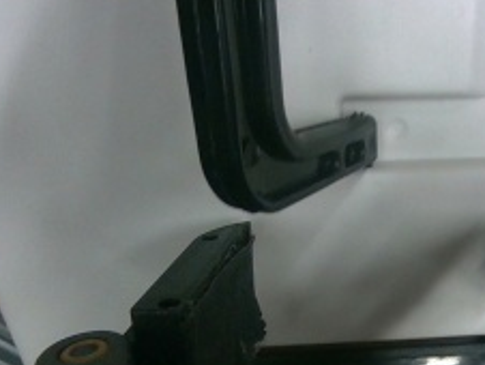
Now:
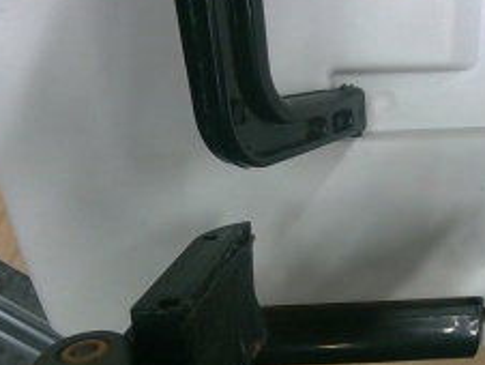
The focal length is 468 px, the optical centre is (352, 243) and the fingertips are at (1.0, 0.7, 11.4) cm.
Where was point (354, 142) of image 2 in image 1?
[364, 174]
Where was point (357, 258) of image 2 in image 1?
[361, 294]
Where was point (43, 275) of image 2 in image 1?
[13, 301]
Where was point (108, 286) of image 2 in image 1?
[85, 306]
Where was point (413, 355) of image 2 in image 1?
out of view
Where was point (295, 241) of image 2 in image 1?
[297, 278]
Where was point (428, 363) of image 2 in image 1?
out of view
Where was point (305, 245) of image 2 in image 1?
[308, 282]
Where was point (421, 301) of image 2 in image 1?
[428, 340]
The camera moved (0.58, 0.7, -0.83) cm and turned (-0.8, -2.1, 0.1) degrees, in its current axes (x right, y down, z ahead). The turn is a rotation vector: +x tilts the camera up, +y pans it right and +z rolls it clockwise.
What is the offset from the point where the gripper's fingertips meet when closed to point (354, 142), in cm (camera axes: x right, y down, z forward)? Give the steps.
In image 1: (364, 174)
Lens distortion: small
With the camera's turn undone = (364, 174) rotated by (0.8, 2.1, -0.1) degrees = (381, 167)
Parallax in x = 381 - 354 = 27 px
Pixels from centre = 381 - 352 = 29 px
Depth = (focal length × move right - pixels from centre × move ahead) / parallax = (468 × 0.58 - 29 × (-0.83)) / 27 = (271.44 - (-24.07)) / 27 = 295.51 / 27 = 10.9 cm
Right of the camera = (x - centre x) × depth / focal length = (354 - 352) × 10.9 / 468 = 0.0 cm
Down from the camera = (y - centre y) × depth / focal length = (142 - 243) × 10.9 / 468 = -2.4 cm
From the fingertips = (right, down, depth) - fingertips = (0.0, -2.4, 10.9) - (1.0, 0.7, 11.4) = (-1.0, -3.1, -0.5) cm
Would the fingertips close on that exact spot? no
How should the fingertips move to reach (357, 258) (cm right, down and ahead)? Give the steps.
In image 1: (361, 294)
Lens distortion: small
With the camera's turn undone = (361, 294) rotated by (0.8, 2.1, -0.1) degrees = (378, 287)
Parallax in y = 287 - 258 = 29 px
Pixels from centre = 287 - 243 = 44 px
Depth = (focal length × move down - pixels from centre × move ahead) / parallax = (468 × 0.7 - 44 × (-0.83)) / 29 = (327.6 - (-36.52)) / 29 = 364.12 / 29 = 12.6 cm
Right of the camera = (x - centre x) × depth / focal length = (357 - 352) × 12.6 / 468 = 0.1 cm
Down from the camera = (y - centre y) × depth / focal length = (258 - 243) × 12.6 / 468 = 0.4 cm
From the fingertips = (right, down, depth) - fingertips = (0.1, 0.4, 12.6) - (1.0, 0.7, 11.4) = (-0.9, -0.3, 1.2) cm
Would the fingertips close on that exact spot? maybe
